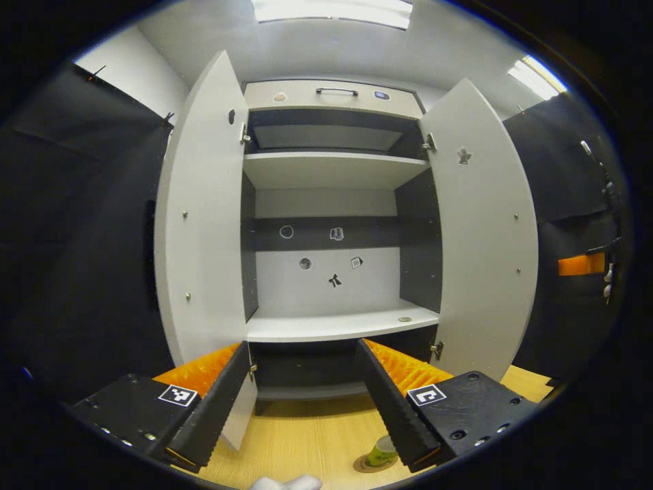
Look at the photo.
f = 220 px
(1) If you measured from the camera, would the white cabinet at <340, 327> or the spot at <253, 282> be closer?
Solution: white cabinet at <340, 327>
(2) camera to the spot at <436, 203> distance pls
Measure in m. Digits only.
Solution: 0.485
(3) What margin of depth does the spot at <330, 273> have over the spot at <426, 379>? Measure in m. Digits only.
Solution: 0.595
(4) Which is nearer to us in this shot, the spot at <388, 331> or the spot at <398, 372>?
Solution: spot at <398, 372>
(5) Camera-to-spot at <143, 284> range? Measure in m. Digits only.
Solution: 0.625
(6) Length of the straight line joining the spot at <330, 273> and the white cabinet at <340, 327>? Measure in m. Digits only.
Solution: 0.243
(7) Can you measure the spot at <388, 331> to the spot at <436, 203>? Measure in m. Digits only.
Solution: 0.362
